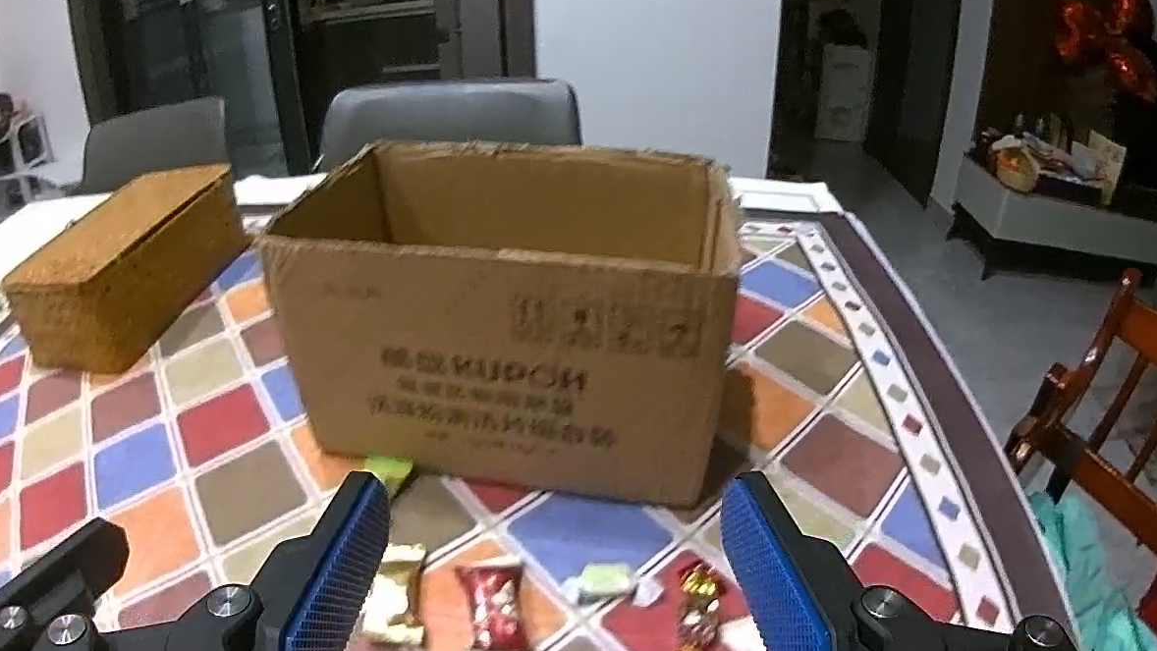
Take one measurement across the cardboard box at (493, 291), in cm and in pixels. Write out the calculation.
True size ≈ 20.3 cm
Edges: (467, 474), (515, 146)
Size in pixels = √((515 − 467)² + (474 − 146)²) = 331 px
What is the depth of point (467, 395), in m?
0.297
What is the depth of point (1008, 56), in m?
1.745
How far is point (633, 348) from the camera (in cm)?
25.9
